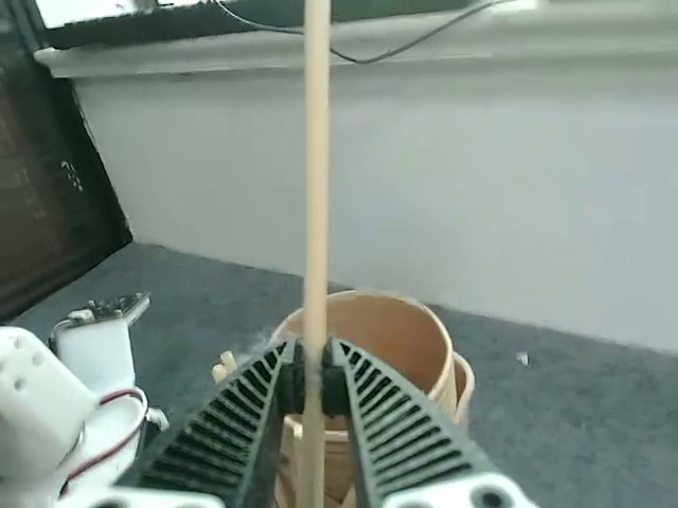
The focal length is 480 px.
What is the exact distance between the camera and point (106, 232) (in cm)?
67.5

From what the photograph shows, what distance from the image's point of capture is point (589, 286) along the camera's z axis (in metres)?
0.40

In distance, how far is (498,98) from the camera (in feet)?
1.18

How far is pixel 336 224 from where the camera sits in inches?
19.86

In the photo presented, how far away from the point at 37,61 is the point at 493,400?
0.62m

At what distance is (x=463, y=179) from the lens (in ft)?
1.33

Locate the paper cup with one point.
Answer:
(377, 340)

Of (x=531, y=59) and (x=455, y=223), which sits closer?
(x=531, y=59)

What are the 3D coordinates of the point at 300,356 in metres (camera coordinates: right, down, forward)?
(-0.013, 0.025, 0.119)

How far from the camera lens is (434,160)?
1.347 ft

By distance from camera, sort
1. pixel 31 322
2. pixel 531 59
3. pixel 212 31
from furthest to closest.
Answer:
pixel 31 322 > pixel 212 31 > pixel 531 59

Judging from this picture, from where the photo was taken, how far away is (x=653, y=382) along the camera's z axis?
384 millimetres

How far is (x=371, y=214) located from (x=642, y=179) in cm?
23.0

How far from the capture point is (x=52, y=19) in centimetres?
56.6

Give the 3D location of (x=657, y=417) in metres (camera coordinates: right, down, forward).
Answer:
(0.228, 0.122, 0.356)

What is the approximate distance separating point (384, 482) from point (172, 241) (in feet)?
2.10

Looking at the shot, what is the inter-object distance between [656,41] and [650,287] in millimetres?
189
